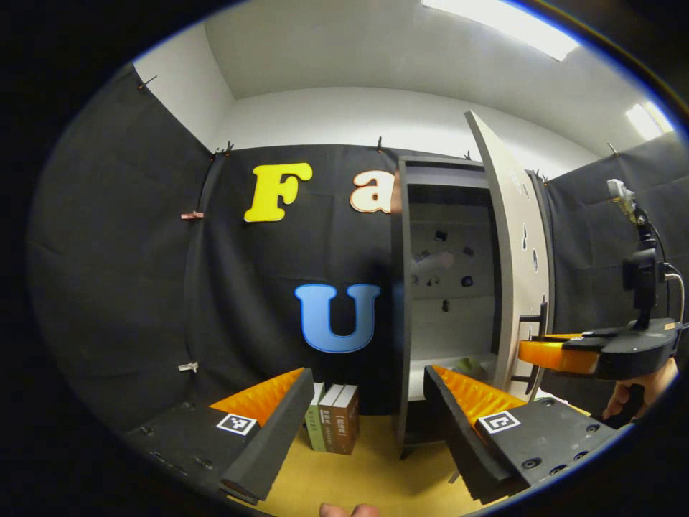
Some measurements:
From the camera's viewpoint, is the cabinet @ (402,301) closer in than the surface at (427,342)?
Yes
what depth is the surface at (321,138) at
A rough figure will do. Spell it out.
One hundred four centimetres
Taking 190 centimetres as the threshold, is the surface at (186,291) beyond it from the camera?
No
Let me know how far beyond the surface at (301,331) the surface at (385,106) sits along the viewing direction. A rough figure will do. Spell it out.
Twenty-four centimetres
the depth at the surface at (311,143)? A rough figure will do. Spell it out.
One hundred four centimetres
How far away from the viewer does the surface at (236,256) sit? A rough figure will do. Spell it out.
Eighty-eight centimetres
